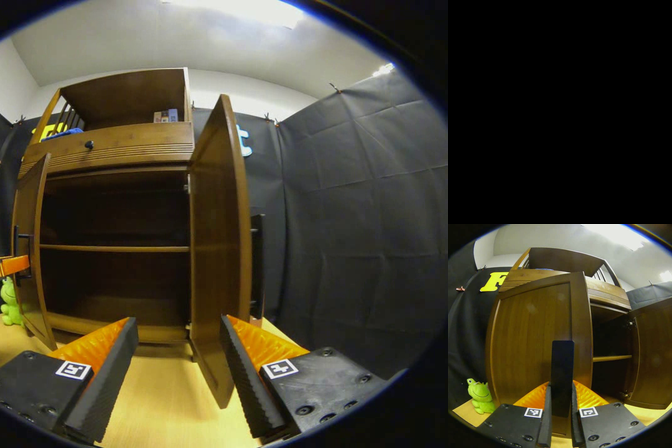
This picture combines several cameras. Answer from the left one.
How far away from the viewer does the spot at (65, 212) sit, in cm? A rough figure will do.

62

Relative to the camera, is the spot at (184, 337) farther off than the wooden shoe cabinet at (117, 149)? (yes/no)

Yes

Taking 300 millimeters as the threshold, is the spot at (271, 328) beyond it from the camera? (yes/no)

Yes

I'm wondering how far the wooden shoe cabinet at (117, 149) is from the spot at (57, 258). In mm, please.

570

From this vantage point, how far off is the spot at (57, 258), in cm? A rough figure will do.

59

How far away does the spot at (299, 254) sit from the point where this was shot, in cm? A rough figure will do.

108

